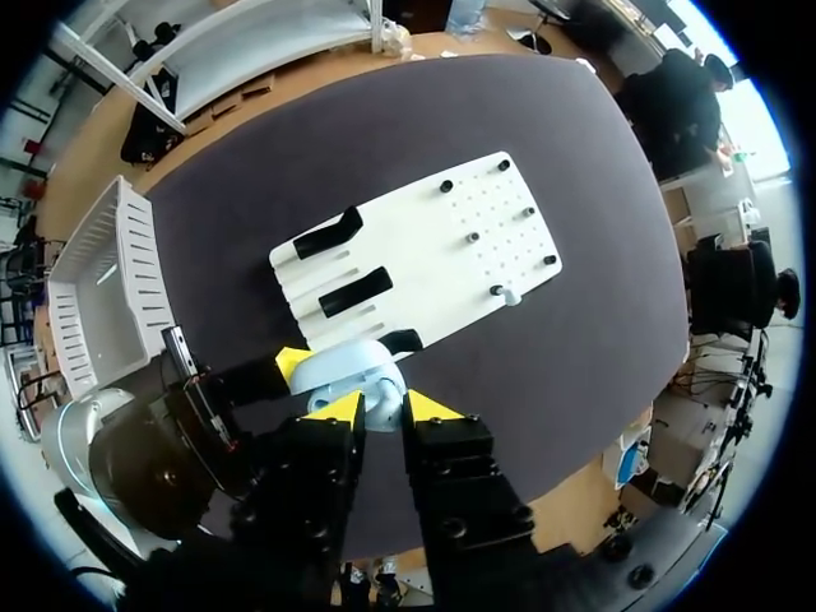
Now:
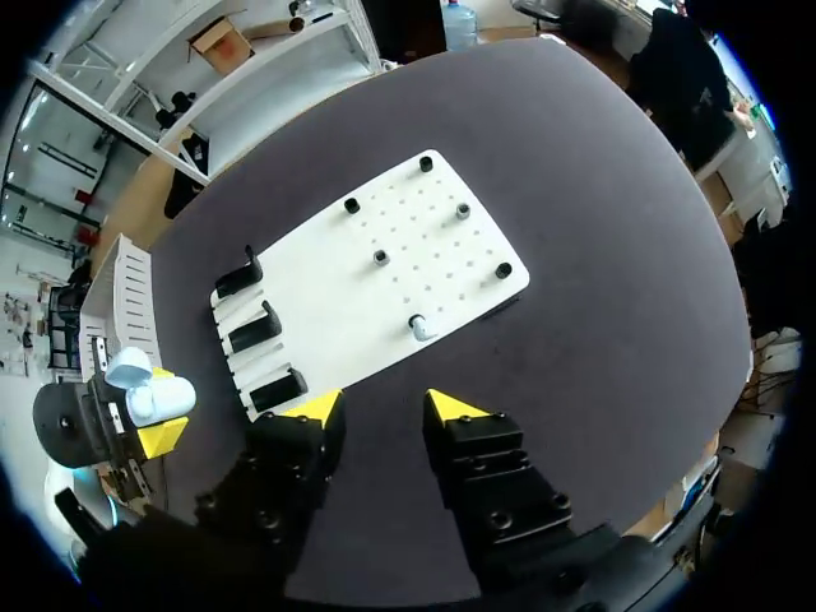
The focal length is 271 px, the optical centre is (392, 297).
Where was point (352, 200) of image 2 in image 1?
[449, 182]
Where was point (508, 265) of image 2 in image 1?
[554, 257]
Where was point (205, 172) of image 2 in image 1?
[173, 111]
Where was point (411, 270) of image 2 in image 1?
[491, 250]
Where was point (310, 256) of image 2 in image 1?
[404, 225]
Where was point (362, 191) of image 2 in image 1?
[451, 175]
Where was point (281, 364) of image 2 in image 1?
[373, 324]
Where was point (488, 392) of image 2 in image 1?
[533, 343]
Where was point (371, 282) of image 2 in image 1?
[462, 255]
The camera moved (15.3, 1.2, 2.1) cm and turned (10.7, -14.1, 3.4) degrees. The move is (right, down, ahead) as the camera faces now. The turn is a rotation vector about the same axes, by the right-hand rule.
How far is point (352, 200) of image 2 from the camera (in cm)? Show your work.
Match in image 1: (449, 182)
Lens distortion: too large to triangulate
Estimated depth ≈ 23.3 cm
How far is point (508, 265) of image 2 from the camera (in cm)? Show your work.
Match in image 1: (554, 257)
Lens distortion: too large to triangulate
Estimated depth ≈ 19.8 cm
